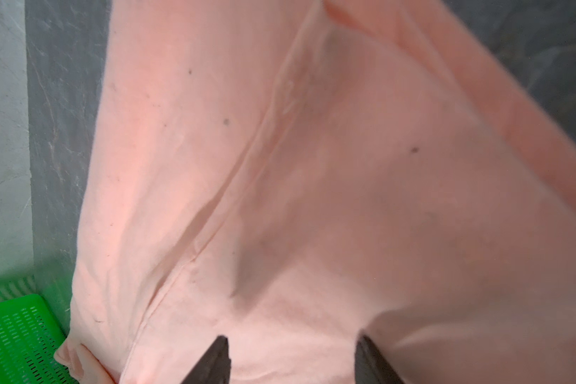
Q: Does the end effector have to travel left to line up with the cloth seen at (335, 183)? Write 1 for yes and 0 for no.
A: 0
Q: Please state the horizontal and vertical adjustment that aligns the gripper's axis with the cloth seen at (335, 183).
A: 1.6 cm to the right, 5.8 cm up.
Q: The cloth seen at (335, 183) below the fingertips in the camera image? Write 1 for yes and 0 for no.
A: 0.
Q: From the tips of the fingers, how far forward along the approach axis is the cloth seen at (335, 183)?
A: 1.9 cm.
